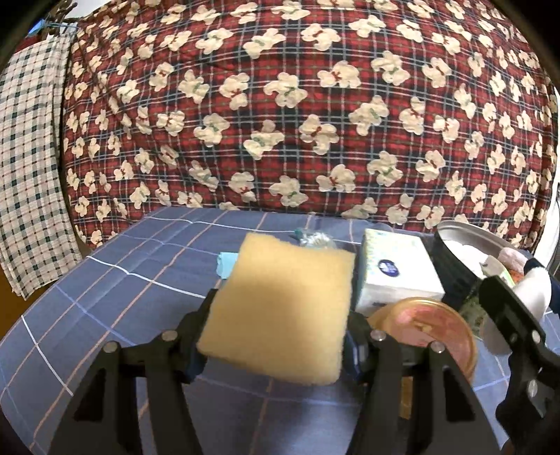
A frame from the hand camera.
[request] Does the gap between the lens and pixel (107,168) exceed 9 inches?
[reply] Yes.
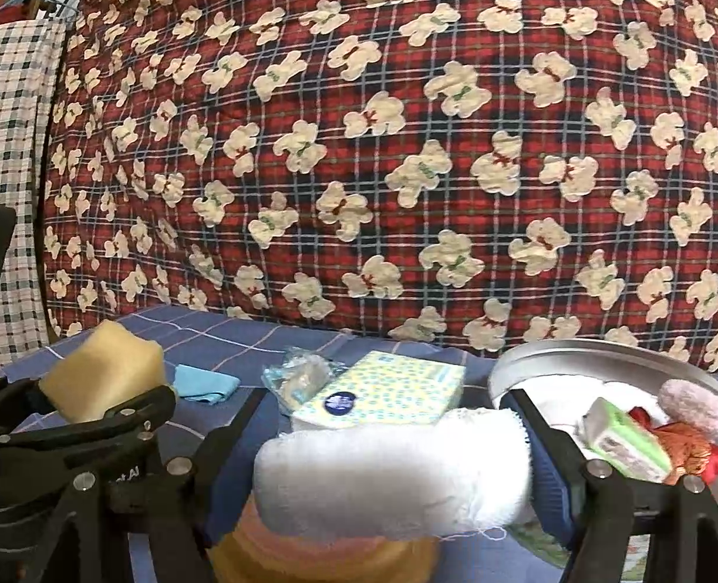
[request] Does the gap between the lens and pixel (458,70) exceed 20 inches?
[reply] No.
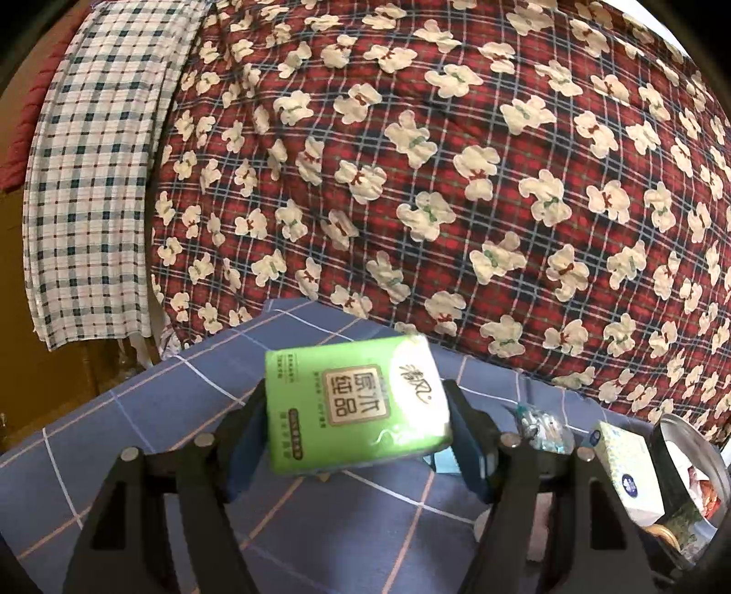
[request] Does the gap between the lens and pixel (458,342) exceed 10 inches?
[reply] Yes.
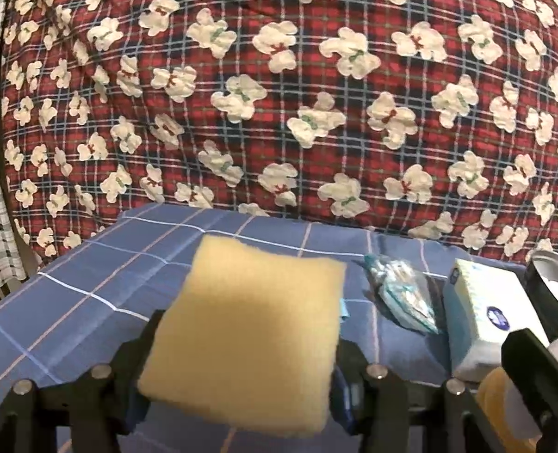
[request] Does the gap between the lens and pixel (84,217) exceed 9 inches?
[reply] Yes.
